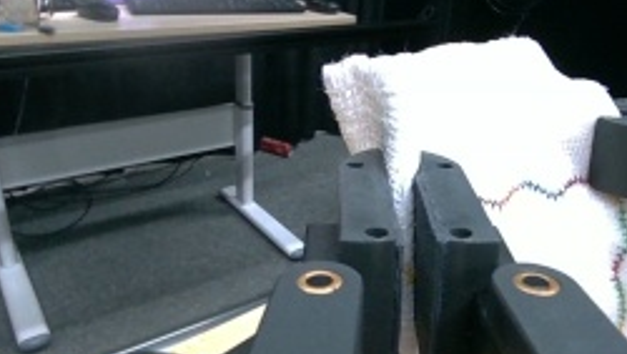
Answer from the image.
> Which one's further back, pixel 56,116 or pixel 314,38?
pixel 56,116
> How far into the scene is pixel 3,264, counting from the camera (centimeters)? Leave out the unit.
152
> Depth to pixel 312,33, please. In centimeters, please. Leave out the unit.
125
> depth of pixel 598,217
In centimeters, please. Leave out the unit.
16
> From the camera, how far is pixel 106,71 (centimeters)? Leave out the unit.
180
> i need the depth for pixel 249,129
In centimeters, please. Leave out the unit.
182
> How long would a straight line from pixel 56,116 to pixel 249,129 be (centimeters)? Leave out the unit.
60
